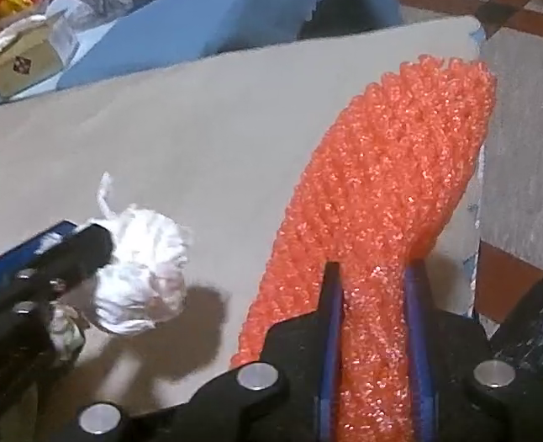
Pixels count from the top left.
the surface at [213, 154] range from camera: 0.37 metres
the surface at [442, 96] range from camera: 0.15 metres
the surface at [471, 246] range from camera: 0.27 metres
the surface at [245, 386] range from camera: 0.08 metres
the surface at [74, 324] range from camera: 0.30 metres
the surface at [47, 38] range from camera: 0.59 metres
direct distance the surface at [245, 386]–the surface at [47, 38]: 0.64 metres
